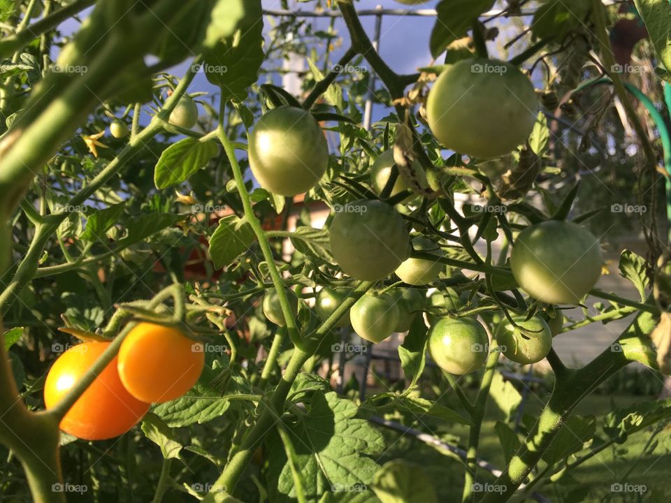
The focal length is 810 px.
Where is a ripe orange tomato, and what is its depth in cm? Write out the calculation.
Location: (96, 399)
Endpoints: (59, 356), (124, 432)
Span in the image = √((124 − 59)² + (432 − 356)²) = 100 px
True span ≈ 2.8 cm
Distance = focal length × true span / span in the image = 810 × 2.8 / 100 = 22.7 cm
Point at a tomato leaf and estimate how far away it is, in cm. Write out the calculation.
Location: (182, 161)
Endpoints: (154, 179), (213, 141)
Span in the image = √((213 − 154)² + (179 − 141)²) = 70 px
True span ≈ 2.4 cm
Distance = focal length × true span / span in the image = 810 × 2.4 / 70 = 27.8 cm
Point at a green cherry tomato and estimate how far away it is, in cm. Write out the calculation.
Location: (482, 107)
Endpoints: (426, 107), (537, 108)
Span in the image = √((537 − 426)² + (108 − 107)²) = 111 px
True span ≈ 2.6 cm
Distance = focal length × true span / span in the image = 810 × 2.6 / 111 = 19.0 cm
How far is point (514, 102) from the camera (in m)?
0.187
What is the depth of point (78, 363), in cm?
22.6
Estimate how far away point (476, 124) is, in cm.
18.7
